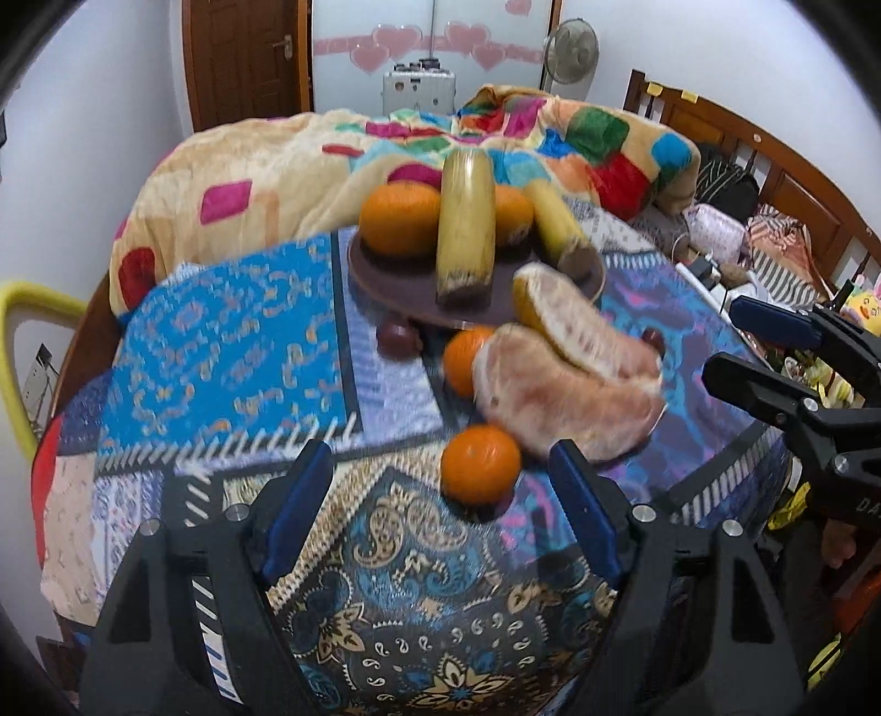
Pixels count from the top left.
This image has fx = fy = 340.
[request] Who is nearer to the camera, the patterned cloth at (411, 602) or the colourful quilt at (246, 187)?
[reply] patterned cloth
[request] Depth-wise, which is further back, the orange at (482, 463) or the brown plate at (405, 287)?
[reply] brown plate
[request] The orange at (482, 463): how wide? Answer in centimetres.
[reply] 3.2
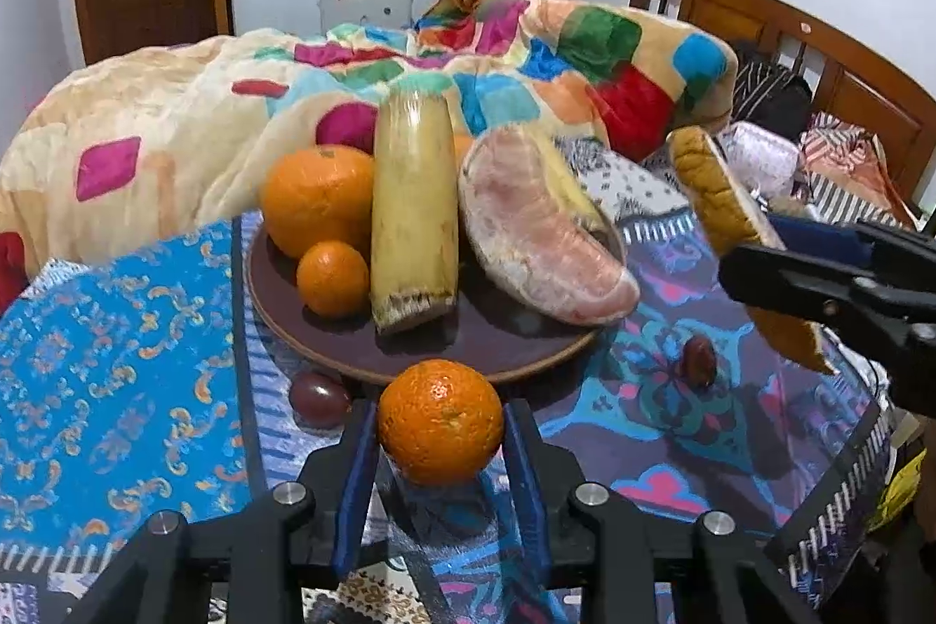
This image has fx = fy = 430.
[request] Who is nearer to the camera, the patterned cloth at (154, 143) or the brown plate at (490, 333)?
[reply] brown plate
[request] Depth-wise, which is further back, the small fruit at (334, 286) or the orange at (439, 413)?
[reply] small fruit
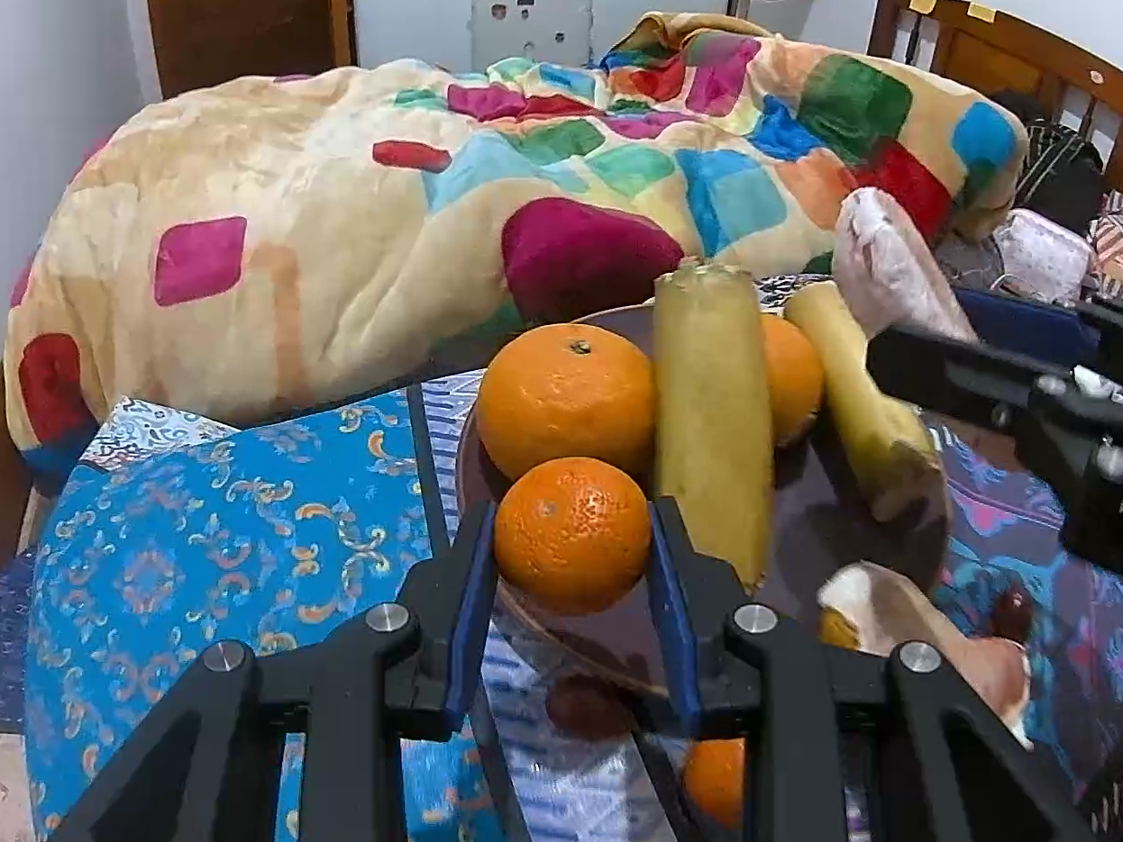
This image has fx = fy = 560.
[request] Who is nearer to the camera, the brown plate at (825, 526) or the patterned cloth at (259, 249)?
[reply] brown plate
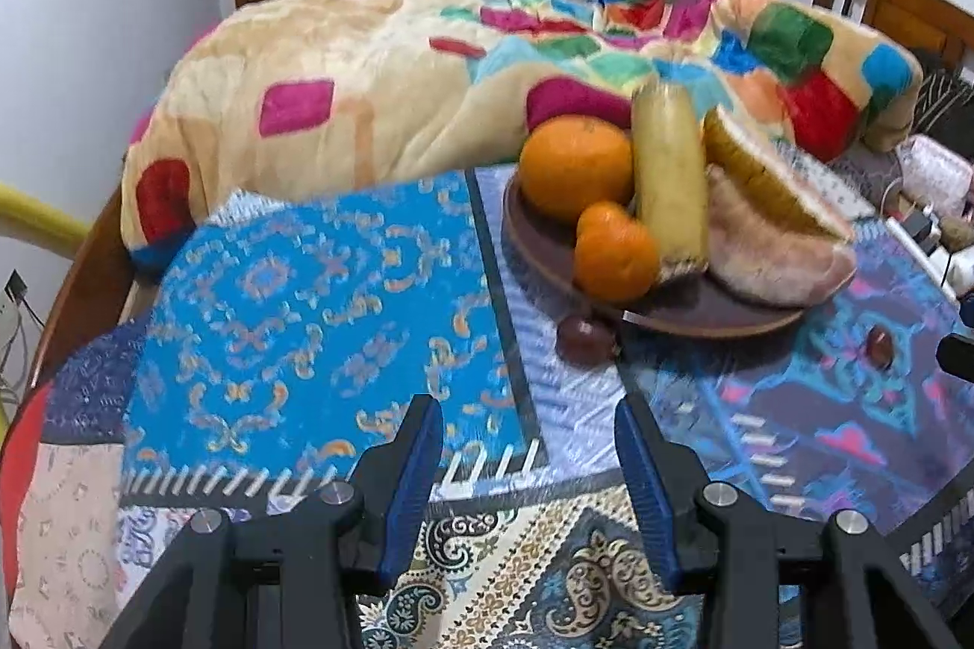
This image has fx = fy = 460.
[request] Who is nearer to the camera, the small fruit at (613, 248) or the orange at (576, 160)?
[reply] small fruit
